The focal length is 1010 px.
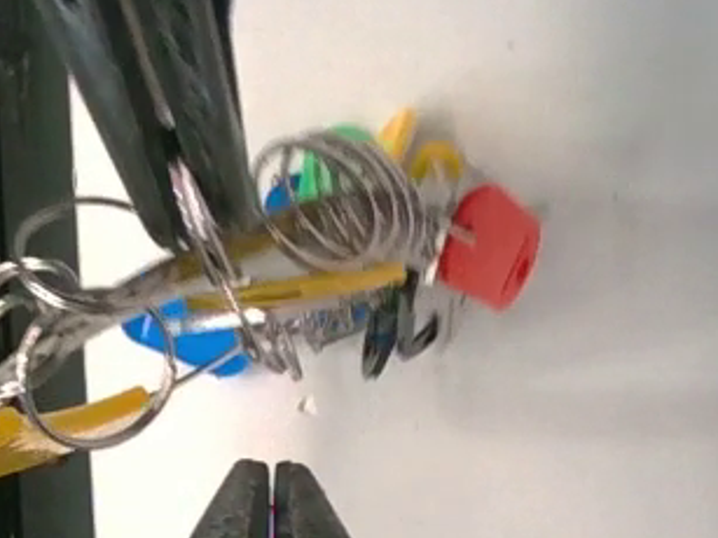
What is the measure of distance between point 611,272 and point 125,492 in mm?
159

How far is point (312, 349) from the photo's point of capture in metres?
0.30

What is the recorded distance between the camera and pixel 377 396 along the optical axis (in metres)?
0.29

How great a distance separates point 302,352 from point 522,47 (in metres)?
0.11

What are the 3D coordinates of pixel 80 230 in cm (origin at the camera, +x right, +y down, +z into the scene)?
(-8.8, -1.2, 31.3)

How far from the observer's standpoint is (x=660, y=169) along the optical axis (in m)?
0.29

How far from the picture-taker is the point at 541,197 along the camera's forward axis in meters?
0.29

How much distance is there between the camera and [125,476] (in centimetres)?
30.4

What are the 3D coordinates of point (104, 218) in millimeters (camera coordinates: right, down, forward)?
(-80, -15, 312)

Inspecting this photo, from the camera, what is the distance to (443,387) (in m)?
0.29

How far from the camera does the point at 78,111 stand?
1.035 feet

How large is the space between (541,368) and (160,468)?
118mm

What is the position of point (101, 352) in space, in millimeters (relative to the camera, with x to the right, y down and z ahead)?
(-81, 26, 307)

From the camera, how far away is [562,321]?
11.29 inches

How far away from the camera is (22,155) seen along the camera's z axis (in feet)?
1.07

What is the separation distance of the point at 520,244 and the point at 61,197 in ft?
0.49

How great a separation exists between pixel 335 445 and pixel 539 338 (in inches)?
2.61
